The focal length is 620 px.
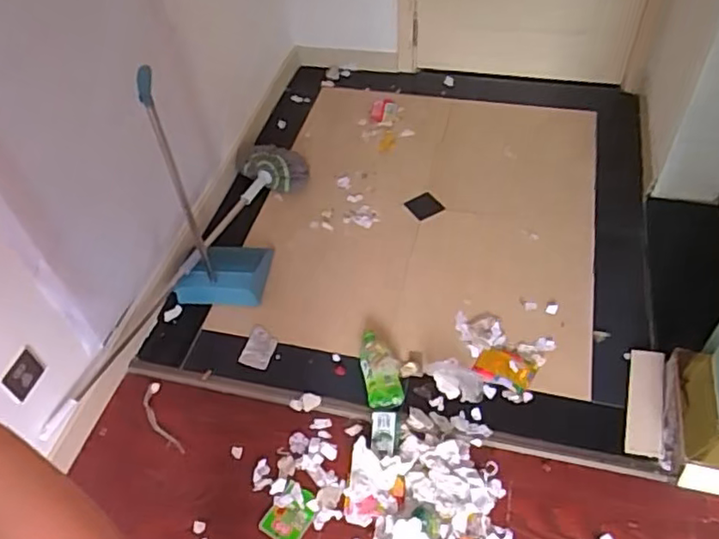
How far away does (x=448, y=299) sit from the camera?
5.687 ft

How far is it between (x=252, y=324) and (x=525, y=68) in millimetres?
1351

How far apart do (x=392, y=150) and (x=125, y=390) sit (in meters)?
1.16

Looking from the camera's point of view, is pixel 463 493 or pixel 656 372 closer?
pixel 463 493

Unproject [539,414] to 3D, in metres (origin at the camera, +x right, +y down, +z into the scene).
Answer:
(0.429, 0.347, 1.466)

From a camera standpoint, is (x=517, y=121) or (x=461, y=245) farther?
(x=517, y=121)

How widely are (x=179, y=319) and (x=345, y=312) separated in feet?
1.58

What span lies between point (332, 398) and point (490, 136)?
1.06m

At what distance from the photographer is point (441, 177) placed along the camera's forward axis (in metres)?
1.99

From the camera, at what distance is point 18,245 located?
1.29 metres

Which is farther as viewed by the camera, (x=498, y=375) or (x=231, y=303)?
(x=231, y=303)

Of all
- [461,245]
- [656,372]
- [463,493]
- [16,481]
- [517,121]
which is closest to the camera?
[16,481]

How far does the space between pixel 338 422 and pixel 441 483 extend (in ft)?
0.94

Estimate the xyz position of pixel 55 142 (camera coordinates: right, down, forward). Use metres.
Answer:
(-0.718, -0.299, 1.453)

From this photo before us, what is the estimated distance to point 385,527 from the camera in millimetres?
1306

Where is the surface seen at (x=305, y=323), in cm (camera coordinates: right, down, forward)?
(-15.2, 15.1, 173.3)

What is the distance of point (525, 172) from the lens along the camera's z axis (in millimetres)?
1955

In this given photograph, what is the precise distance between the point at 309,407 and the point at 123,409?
19.47 inches

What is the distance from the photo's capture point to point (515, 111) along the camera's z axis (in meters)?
2.12

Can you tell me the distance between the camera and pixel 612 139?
1.96m

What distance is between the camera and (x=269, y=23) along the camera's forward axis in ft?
5.64

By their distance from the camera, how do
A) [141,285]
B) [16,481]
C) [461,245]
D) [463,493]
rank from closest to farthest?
[16,481]
[463,493]
[141,285]
[461,245]

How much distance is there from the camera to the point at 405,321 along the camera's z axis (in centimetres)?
168.1
